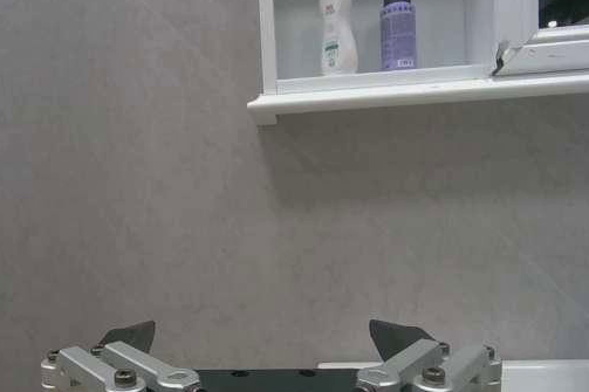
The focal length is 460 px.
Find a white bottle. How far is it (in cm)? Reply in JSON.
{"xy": [333, 35], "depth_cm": 58.0}
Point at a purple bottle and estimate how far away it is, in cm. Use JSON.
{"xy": [397, 26], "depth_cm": 58.8}
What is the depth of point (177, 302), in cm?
72.4
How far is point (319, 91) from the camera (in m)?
0.57
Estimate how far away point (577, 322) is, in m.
0.65
